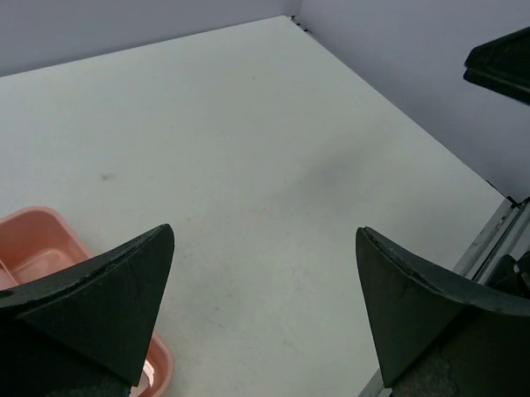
**Question:** so is the pink plastic divided tray near column 39, row 245 left of the tool tip or what
Yes or no?
**Answer:** yes

**Question:** How far must you still advance to be level with the pink plastic divided tray near column 39, row 245? Use a full sentence.
**Answer:** The fingertips would draw even with the pink plastic divided tray near column 39, row 245 after a forward move of 116 millimeters.

